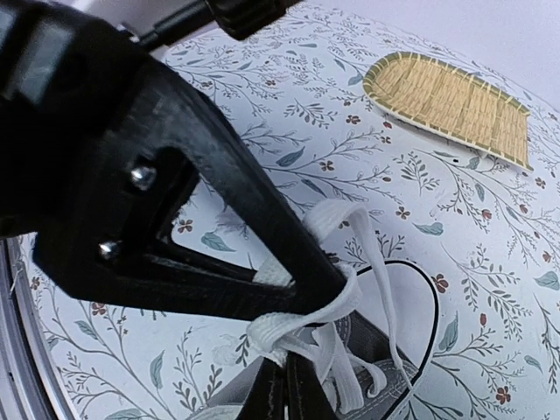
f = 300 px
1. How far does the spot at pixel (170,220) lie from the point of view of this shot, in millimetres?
About 94 mm.
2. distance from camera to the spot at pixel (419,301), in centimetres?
About 19.5 cm.
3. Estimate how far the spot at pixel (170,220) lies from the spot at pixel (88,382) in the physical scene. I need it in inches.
About 7.3 in.
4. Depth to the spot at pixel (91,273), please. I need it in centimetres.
About 6.4 cm.
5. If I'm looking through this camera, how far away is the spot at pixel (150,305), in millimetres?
About 71 mm.
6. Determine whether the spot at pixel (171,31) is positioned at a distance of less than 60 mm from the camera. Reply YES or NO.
NO.
